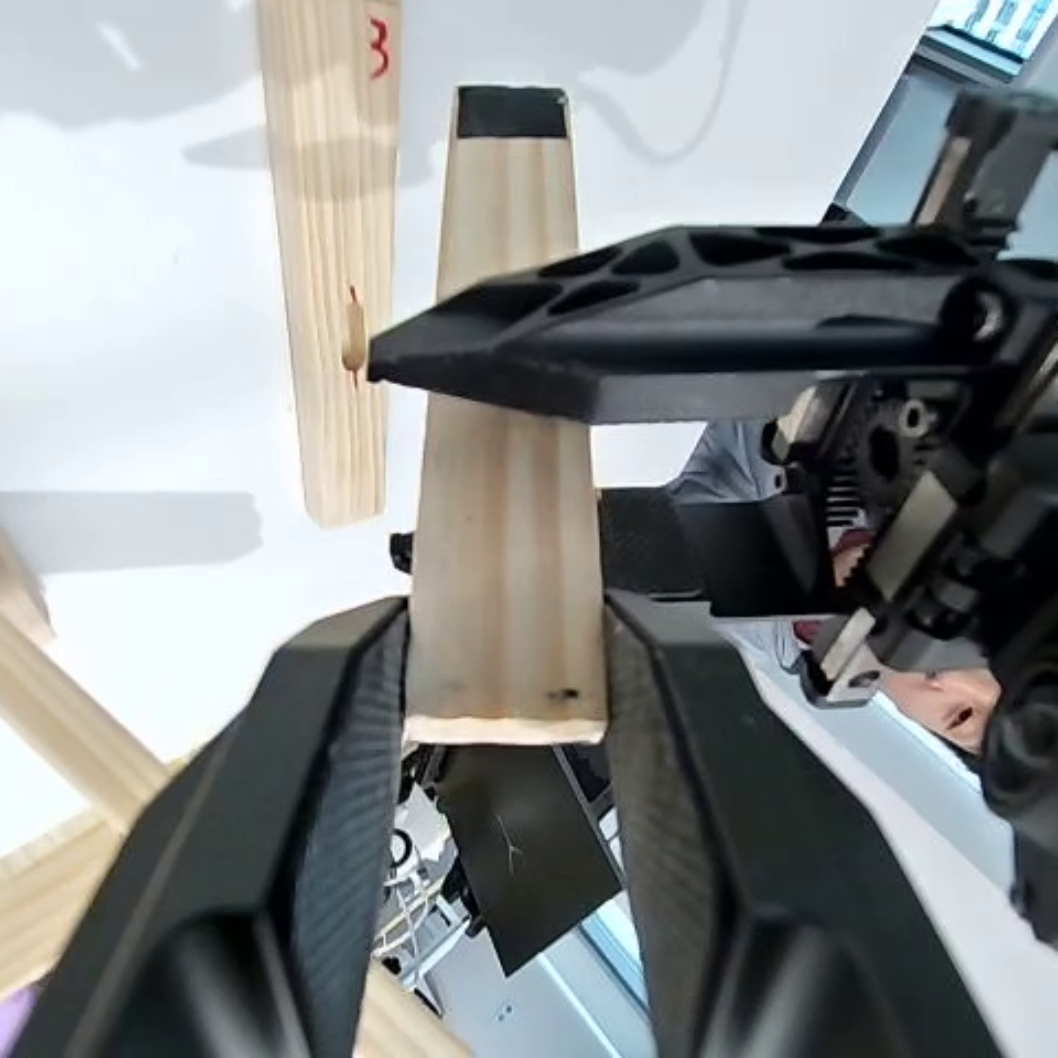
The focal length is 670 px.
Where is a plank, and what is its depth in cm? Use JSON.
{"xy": [327, 49], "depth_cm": 18.7}
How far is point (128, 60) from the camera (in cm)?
17.1
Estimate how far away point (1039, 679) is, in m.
0.116
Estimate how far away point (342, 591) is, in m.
0.420
